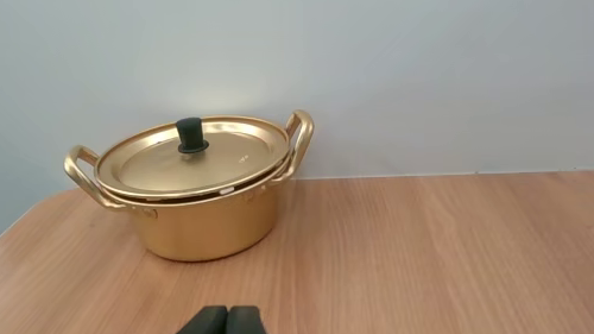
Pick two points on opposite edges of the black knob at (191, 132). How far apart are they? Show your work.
Real size ≈ 3.0 cm
Opposite edges: (191, 117), (193, 153)
Size in pixels = sqrt((193 - 191)^2 + (153 - 117)^2) = 36 px
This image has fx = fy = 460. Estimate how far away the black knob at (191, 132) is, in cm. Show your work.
Depth = focal length * real size / size in pixels = 460 * 3.0 / 36 = 38.3 cm
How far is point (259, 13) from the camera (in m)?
0.420
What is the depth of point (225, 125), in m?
0.454
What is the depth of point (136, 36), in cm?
44.5
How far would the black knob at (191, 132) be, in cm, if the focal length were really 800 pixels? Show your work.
Depth = focal length * real size / size in pixels = 800 * 3.0 / 36 = 66.7 cm
